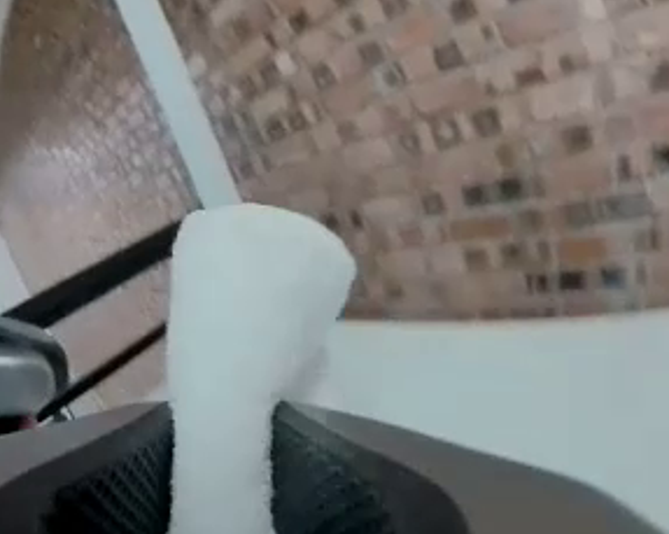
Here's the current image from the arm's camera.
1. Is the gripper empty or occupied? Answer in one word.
Occupied
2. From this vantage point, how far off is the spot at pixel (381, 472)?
The distance from the camera to the spot at pixel (381, 472) is 0.075 meters.
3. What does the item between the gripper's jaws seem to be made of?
Soft, fuzzy fabric
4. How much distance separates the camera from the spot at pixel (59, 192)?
The z-distance from the camera to the spot at pixel (59, 192) is 1.756 meters.
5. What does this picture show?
A gripper's dark, ridged jaws hold a soft-looking white item in front of a brown mosaic-patterned surface and a smooth white surface.
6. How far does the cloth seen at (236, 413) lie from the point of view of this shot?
The cloth seen at (236, 413) sits 0.099 meters from the camera.
